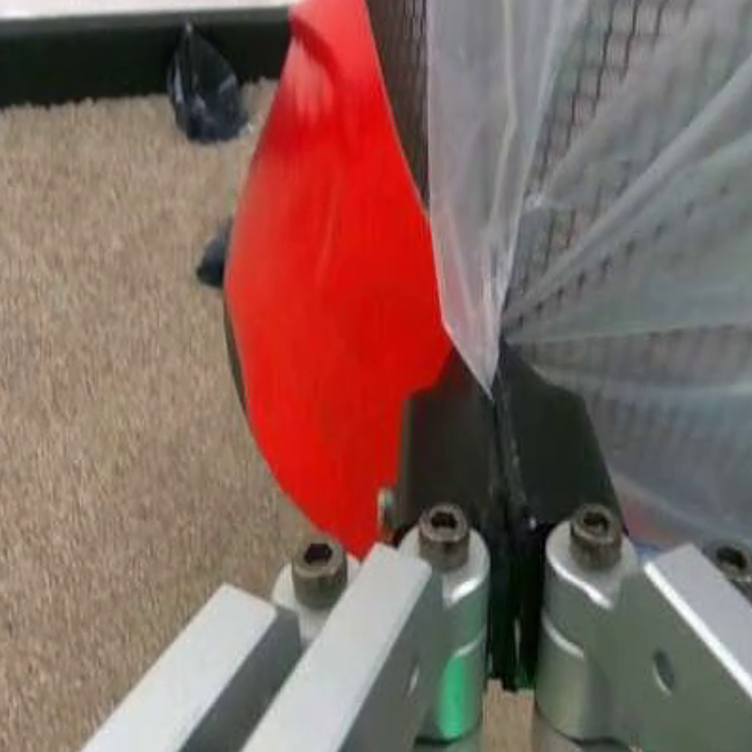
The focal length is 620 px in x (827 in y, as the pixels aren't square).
Q: Let's figure out how wide the garbage bag @ <201, 84> is.
A: 4.7 cm
Q: What's the camera depth reading for the garbage bag @ <201, 84>?
A: 45.4 cm
